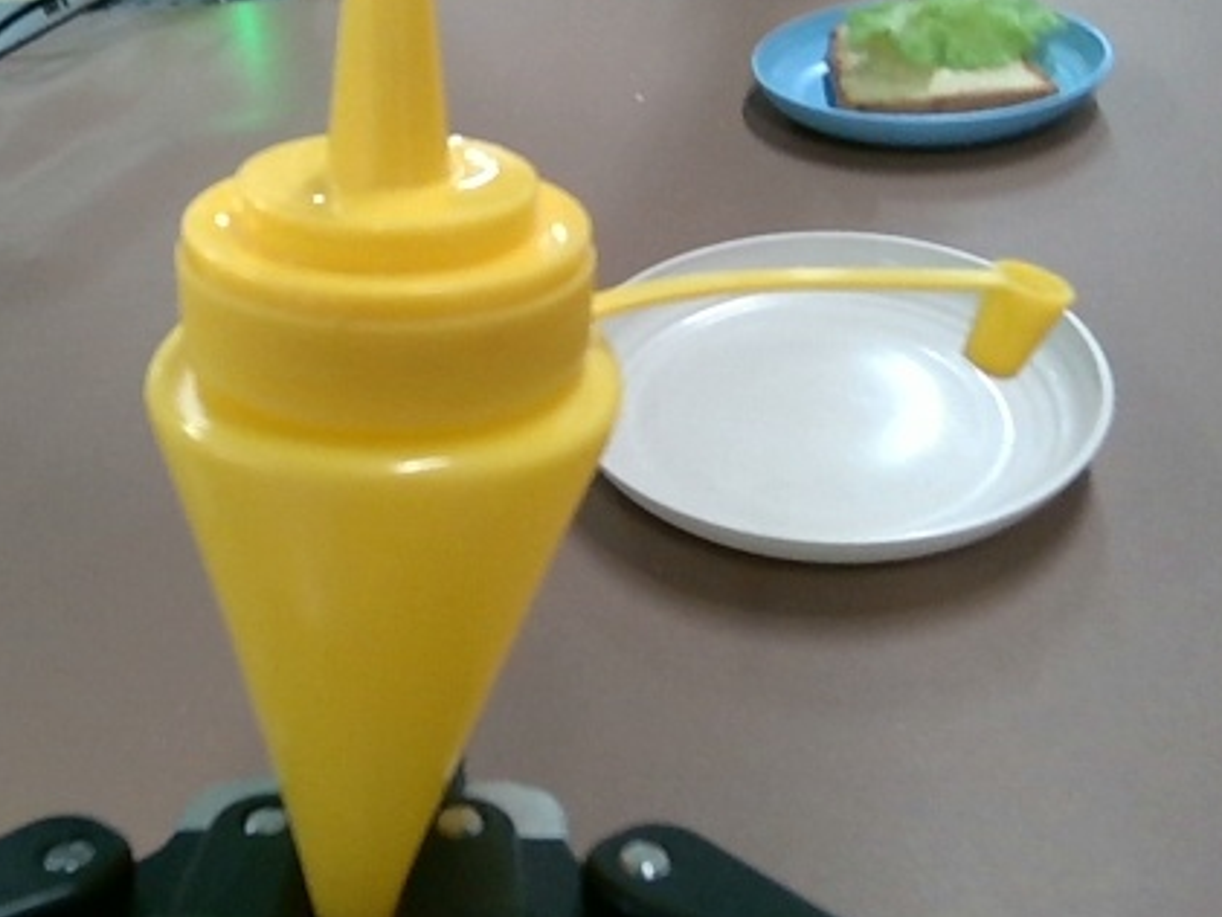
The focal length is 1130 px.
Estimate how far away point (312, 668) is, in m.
0.102
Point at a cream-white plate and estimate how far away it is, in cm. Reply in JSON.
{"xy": [796, 428], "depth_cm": 42.4}
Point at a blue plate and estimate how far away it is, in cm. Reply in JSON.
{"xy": [790, 59], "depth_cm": 70.1}
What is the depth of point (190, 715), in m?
0.360
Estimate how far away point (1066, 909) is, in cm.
26.9
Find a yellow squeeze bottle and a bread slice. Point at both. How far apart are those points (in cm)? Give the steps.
Yellow squeeze bottle: pixel (384, 384), depth ~ 9.3 cm
Bread slice: pixel (866, 82), depth ~ 63.7 cm
Offset across the image ~ 27.4 cm
Depth offset = 63.7 - 9.3 = 54.4 cm
Straight-line distance = sqrt(offset across the image**2 + depth offset**2) = sqrt(27.4**2 + 54.4**2) = 60.9 cm
